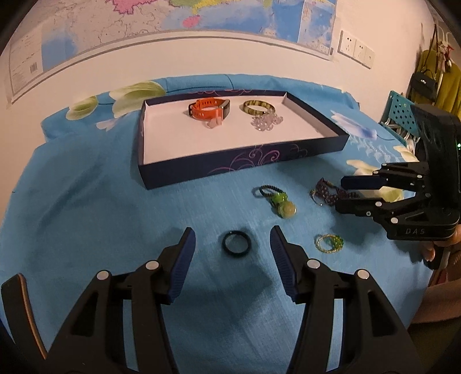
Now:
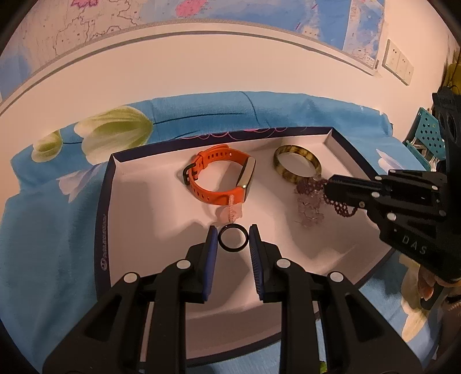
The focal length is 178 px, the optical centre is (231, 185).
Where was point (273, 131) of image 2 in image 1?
[242, 91]
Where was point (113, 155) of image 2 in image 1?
[145, 101]
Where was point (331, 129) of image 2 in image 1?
[286, 92]
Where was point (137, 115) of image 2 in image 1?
[156, 86]
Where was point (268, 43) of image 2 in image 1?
[240, 42]
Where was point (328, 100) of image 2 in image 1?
[289, 79]
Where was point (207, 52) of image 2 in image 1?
[202, 49]
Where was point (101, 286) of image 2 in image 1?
[139, 139]
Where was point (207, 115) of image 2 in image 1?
[202, 87]
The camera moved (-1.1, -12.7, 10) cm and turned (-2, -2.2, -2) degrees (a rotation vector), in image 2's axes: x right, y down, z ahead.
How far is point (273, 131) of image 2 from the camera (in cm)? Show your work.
Match in image 1: (242, 91)
Lens distortion: too large to triangulate
Depth by eye ≈ 20.4 cm
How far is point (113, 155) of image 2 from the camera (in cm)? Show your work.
Match in image 1: (145, 101)
Lens distortion: too large to triangulate
Depth by eye ≈ 15.2 cm
